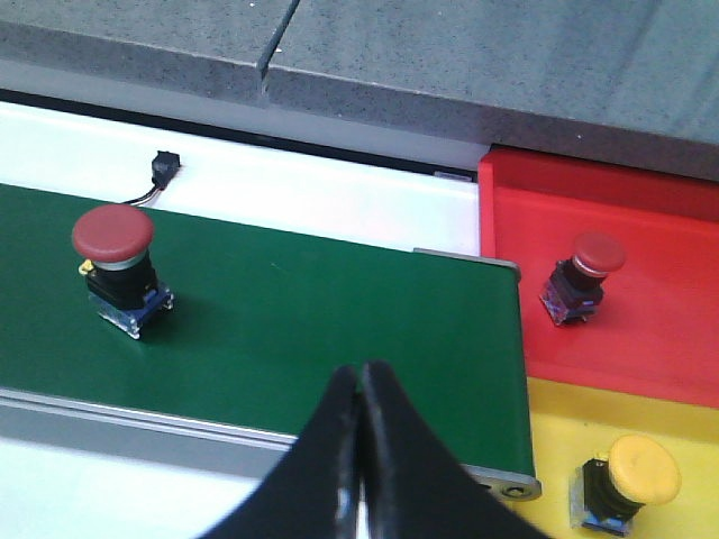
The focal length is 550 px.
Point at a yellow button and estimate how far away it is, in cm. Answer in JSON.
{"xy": [645, 476], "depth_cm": 28.9}
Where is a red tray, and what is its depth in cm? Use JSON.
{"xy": [649, 341], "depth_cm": 43.4}
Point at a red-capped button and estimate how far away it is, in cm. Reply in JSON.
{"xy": [114, 233], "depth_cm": 27.9}
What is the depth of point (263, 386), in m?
0.31
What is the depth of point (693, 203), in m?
0.52
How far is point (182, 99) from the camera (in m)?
0.54
